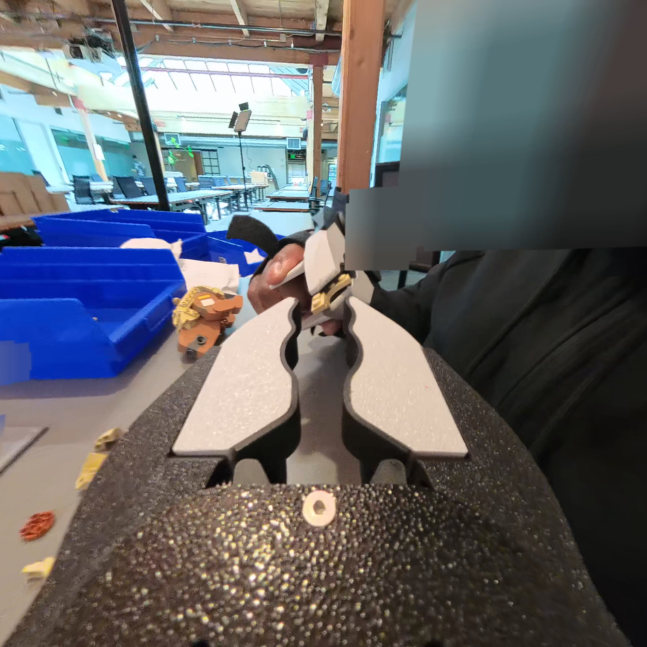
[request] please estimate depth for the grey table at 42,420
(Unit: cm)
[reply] 26 cm
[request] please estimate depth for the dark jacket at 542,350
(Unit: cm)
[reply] 17 cm
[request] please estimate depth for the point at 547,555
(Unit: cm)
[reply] 5 cm
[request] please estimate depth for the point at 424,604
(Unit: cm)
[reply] 4 cm
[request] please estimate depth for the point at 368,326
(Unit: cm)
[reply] 10 cm
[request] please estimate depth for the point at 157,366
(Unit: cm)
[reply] 33 cm
